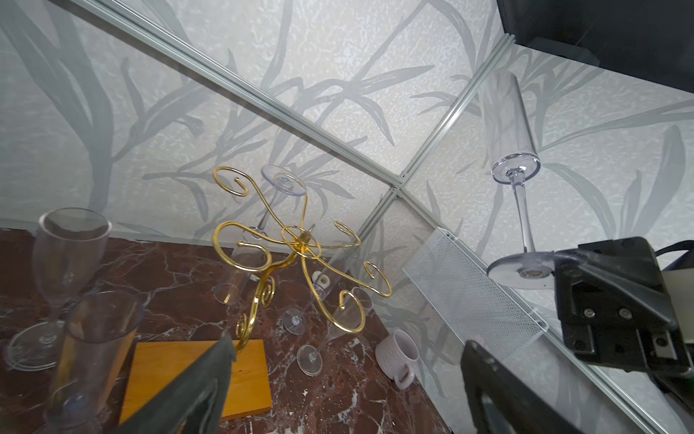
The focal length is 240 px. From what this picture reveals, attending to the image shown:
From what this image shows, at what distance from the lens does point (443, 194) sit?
879mm

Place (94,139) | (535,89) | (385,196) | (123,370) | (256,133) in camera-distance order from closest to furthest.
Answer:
(123,370) < (94,139) < (256,133) < (535,89) < (385,196)

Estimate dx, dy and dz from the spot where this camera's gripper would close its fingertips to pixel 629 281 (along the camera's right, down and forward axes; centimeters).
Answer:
(20.7, -0.5, 8.2)

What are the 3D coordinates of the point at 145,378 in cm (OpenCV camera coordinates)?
(-29.4, 22.4, 35.6)

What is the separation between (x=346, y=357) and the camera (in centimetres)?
64.6

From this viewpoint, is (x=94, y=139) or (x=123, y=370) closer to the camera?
(x=123, y=370)

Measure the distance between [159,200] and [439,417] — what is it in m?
0.902

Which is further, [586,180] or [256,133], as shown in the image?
[586,180]

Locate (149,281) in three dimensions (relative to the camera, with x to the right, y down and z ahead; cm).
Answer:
(-39.2, 12.3, 48.5)

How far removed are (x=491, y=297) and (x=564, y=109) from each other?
54.5 cm

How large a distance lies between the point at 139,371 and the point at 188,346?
0.071 metres

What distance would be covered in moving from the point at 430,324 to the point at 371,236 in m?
0.385

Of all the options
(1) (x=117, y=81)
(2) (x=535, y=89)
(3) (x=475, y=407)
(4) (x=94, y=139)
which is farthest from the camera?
(2) (x=535, y=89)

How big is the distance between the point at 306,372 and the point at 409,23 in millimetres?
823

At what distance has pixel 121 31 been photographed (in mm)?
374

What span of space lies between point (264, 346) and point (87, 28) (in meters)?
0.588

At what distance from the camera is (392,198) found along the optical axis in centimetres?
98.9

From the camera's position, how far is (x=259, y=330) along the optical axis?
551 mm

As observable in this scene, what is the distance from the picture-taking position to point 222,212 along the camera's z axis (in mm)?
659

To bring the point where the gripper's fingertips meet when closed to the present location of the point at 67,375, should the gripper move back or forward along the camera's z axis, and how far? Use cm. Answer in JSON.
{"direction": "forward", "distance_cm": 11.2}

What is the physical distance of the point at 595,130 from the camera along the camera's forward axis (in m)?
0.640

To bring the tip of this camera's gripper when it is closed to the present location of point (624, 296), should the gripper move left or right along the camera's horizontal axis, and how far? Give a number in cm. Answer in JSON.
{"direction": "right", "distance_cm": 20.5}

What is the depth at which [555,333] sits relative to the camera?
23.93 inches

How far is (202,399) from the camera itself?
7.8 cm

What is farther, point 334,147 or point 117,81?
point 334,147

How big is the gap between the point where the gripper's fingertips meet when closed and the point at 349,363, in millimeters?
624

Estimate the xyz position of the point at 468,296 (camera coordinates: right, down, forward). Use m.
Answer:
(0.378, 0.231, 0.745)
